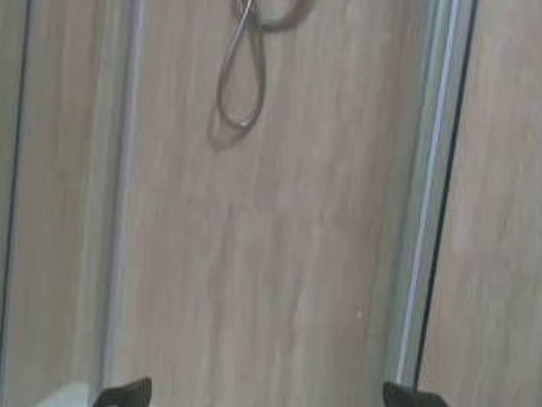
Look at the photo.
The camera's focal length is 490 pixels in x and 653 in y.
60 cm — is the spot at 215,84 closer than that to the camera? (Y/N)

N

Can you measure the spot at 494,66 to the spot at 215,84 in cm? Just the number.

65

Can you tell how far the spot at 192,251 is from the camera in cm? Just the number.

122

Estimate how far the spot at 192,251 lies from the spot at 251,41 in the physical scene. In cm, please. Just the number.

41

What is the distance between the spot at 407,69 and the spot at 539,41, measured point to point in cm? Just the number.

30

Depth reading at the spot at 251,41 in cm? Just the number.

121

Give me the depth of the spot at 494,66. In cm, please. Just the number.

115

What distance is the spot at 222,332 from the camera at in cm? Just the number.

122

